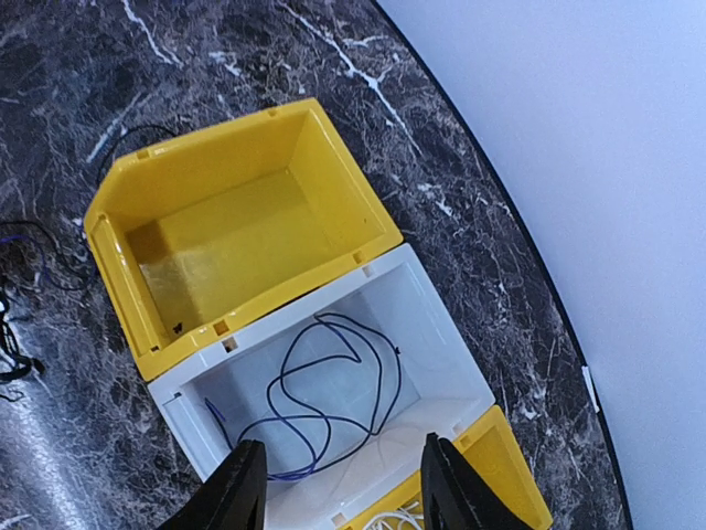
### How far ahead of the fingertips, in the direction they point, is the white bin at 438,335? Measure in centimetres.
12.9 centimetres in the pointing direction.

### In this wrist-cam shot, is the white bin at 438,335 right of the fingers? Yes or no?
Yes

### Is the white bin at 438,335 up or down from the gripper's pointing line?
Move down.

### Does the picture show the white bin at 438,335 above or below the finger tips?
The white bin at 438,335 appears above the finger tips in the picture.

